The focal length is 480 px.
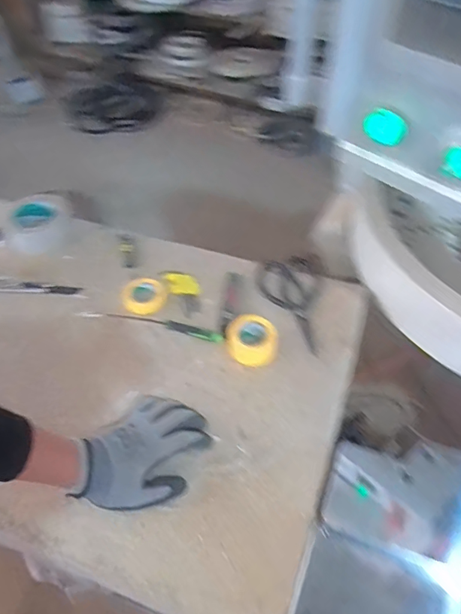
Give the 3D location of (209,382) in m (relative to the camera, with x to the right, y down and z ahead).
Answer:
(-0.029, 0.106, 0.675)

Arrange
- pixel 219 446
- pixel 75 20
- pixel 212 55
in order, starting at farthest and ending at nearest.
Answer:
pixel 212 55
pixel 75 20
pixel 219 446

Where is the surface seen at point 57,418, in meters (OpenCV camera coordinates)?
(-0.235, 0.152, 0.654)

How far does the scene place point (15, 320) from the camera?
2.480 ft

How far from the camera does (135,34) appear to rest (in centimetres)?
226.5

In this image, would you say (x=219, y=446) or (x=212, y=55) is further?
(x=212, y=55)

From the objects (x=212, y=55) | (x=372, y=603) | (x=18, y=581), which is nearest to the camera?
(x=372, y=603)

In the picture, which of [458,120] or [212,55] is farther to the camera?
[212,55]

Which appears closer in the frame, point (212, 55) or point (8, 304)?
point (8, 304)

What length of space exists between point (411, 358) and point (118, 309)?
1194mm

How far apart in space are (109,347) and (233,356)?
0.187 meters

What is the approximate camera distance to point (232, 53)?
99.34 inches

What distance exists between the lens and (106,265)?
83.9 centimetres

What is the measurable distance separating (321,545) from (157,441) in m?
0.222

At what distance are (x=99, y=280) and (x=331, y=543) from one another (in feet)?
1.772

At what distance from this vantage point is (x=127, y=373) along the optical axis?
2.262 ft

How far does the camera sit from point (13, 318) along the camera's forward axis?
2.493 feet

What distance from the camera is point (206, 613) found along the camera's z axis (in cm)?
50.8

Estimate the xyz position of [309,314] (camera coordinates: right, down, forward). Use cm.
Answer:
(12.2, 1.2, 74.8)

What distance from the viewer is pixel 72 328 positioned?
0.739 metres

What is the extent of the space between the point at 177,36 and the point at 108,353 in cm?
215.0

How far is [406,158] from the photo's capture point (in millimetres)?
419

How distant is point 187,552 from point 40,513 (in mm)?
184
